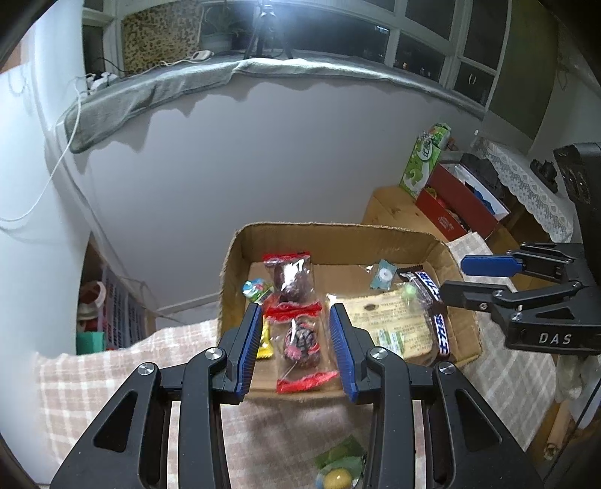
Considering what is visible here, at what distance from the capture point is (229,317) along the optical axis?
0.641 feet

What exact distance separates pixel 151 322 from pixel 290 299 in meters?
0.888

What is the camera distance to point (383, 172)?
2.530 feet

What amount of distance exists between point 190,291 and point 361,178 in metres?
0.771

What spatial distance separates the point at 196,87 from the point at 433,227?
0.831 m

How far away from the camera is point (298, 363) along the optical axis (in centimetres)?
18.2

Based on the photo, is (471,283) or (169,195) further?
(169,195)

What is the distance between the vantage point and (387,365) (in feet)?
0.225

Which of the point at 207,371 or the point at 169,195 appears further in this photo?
the point at 169,195

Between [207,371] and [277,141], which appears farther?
[277,141]

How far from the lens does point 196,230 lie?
2.099 ft

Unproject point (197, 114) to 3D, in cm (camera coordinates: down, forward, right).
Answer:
(-29.0, 40.0, -21.3)

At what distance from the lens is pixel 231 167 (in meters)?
0.540

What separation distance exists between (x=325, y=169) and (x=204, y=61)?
48.0 cm

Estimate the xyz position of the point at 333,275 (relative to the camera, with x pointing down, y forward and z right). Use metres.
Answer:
(0.031, 0.280, 0.045)

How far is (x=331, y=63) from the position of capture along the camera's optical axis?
18.12 inches

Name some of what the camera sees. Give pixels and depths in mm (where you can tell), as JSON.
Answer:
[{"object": "yellow candy", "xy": [264, 341]}, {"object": "small green candy", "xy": [409, 289], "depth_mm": 228}, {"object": "open cardboard box", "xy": [338, 235], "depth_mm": 259}]

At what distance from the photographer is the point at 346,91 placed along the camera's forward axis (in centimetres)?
48.2
